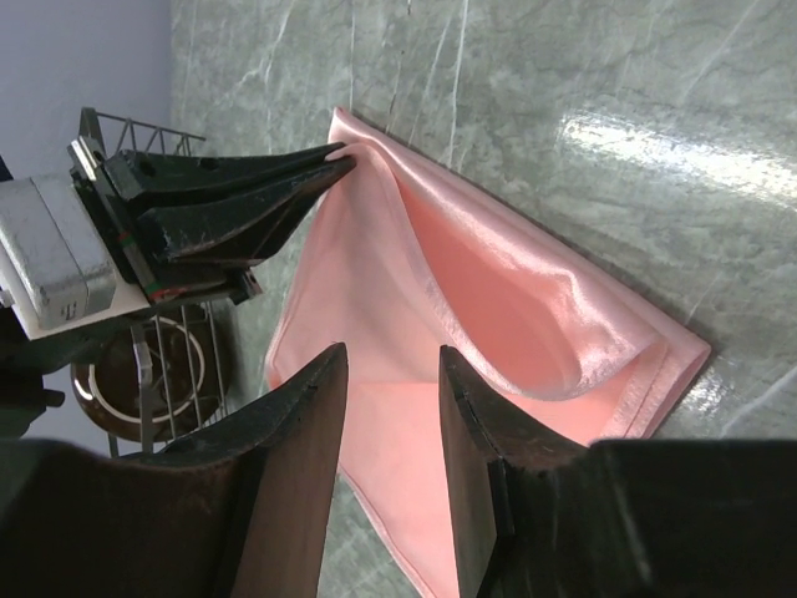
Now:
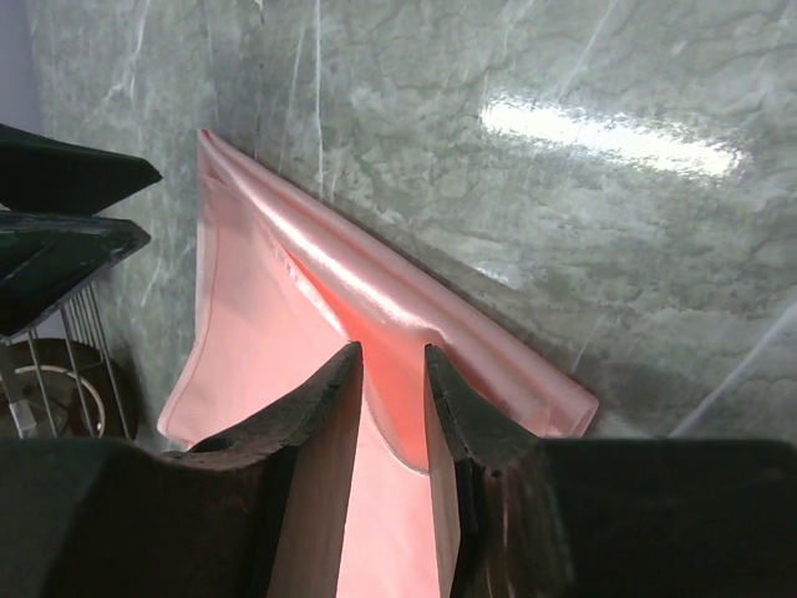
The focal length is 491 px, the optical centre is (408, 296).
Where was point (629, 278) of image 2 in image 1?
[752, 237]
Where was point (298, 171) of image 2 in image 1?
[428, 145]
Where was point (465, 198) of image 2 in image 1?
[594, 168]
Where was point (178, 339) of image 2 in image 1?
[282, 301]
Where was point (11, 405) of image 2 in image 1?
[135, 345]
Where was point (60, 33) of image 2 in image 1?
[202, 26]
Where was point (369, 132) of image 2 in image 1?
[504, 110]
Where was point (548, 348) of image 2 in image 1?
[663, 302]
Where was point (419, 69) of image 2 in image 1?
[561, 53]
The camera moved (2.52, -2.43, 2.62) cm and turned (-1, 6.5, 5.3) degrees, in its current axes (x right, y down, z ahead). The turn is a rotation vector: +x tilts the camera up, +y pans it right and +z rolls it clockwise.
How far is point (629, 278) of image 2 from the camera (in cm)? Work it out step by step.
Match in image 1: (752, 237)
Lens distortion: small
Corrected for the turn = (752, 237) rotated by (1, -6.5, -5.3) degrees = (669, 206)
Shift in y = 206 - 278 = -72 px
Pixels from centre = 206 - 296 = -90 px
Depth = (focal length * move down - pixels from centre * move ahead) / shift = (491 * (-2.43) - (-90) * 2.62) / (-72) = (-1193.13 - (-235.8)) / (-72) = -957.33 / (-72) = 13.3 cm
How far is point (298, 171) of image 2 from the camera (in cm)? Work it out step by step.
Match in image 1: (428, 145)
Lens distortion: small
Corrected for the turn = (428, 145) rotated by (1, -6.5, -5.3) degrees = (358, 136)
Shift in x = 358 - 298 = 60 px
Pixels from centre = 358 - 408 = -50 px
Depth = (focal length * move right - pixels from centre * move ahead) / shift = (491 * 2.52 - (-50) * 2.62) / 60 = (1237.32 - (-131)) / 60 = 1368.32 / 60 = 22.8 cm
